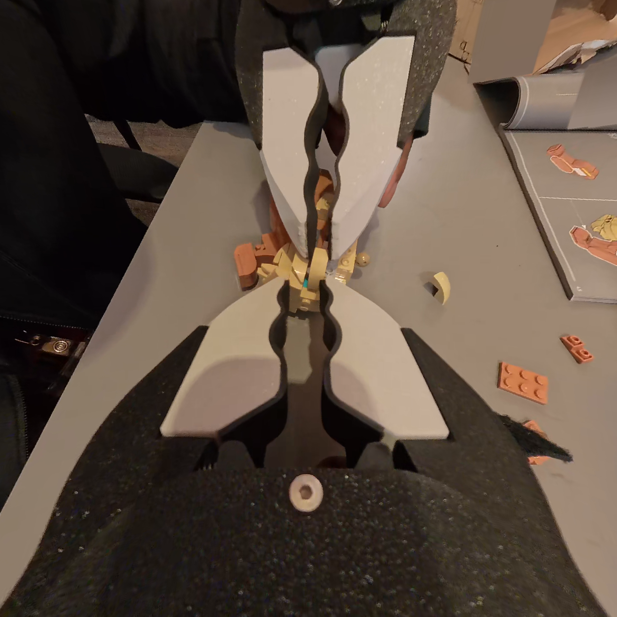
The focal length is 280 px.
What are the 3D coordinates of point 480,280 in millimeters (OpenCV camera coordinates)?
(121, -20, 197)

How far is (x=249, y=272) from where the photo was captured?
0.175 m

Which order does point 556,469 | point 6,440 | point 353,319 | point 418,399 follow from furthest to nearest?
point 6,440 > point 556,469 > point 353,319 > point 418,399

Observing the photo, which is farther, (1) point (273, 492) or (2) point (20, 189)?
(2) point (20, 189)

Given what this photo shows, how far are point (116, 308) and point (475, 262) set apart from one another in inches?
10.11

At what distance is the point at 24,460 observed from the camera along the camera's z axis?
186 millimetres

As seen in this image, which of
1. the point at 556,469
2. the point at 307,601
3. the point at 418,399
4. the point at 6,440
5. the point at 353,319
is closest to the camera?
the point at 307,601

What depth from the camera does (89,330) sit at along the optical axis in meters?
0.241

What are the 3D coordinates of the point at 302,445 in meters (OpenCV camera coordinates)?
(-0.003, 0.073, 0.152)

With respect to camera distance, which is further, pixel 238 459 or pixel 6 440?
pixel 6 440

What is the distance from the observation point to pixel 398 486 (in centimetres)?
5.2

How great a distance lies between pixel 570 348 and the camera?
0.564ft

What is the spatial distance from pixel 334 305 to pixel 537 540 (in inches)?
3.01

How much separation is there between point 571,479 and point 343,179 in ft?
0.606

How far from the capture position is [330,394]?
73mm

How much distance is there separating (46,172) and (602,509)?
392mm

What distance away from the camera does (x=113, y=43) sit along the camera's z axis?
0.232 m

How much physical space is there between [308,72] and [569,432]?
0.730 ft

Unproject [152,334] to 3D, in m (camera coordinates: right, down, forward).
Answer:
(-0.102, 0.016, 0.182)

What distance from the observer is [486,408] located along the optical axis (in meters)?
0.071

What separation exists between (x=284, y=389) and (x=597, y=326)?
0.218 meters

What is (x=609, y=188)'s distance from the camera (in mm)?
231

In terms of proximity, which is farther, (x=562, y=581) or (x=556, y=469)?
(x=556, y=469)
